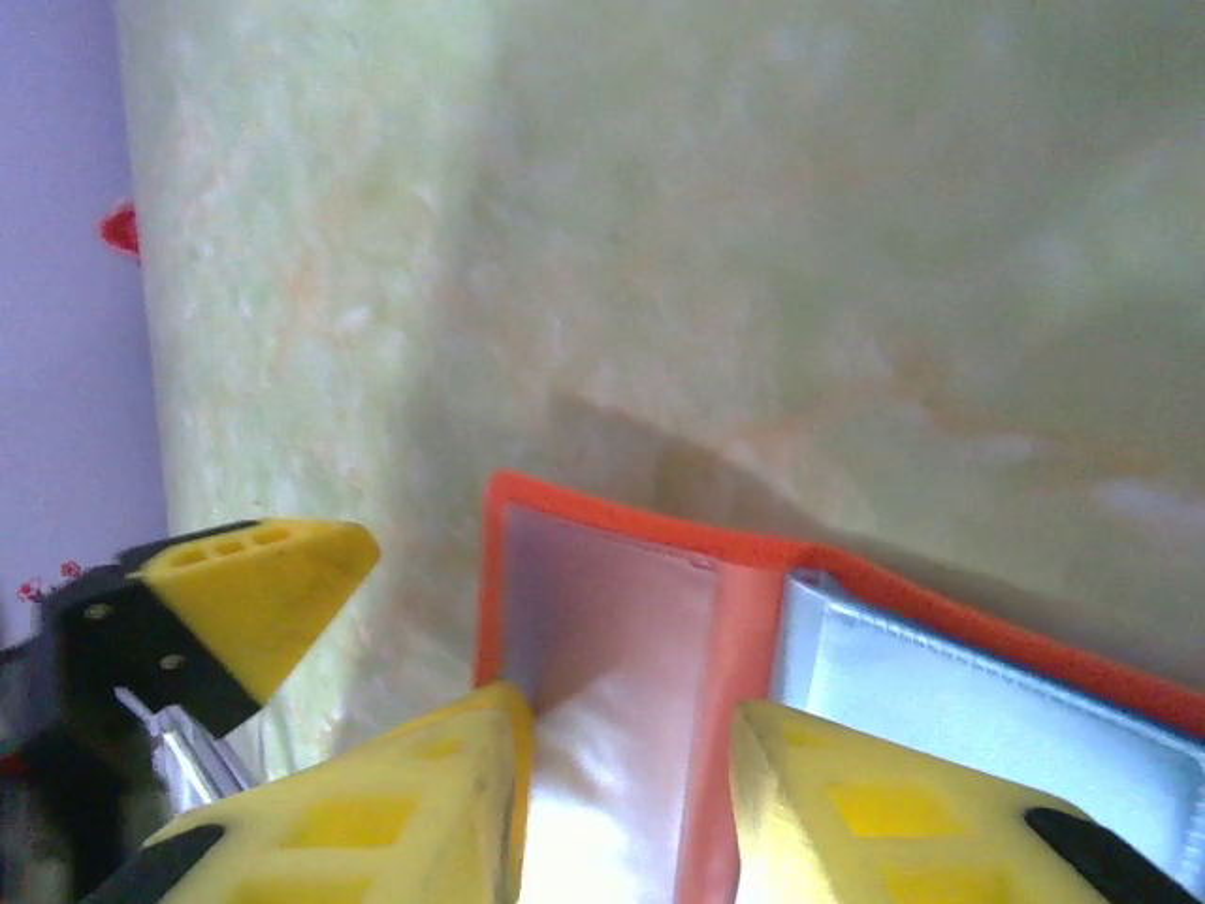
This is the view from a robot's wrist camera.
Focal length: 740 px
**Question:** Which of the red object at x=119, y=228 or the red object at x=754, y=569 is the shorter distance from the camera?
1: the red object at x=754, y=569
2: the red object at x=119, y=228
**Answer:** 1

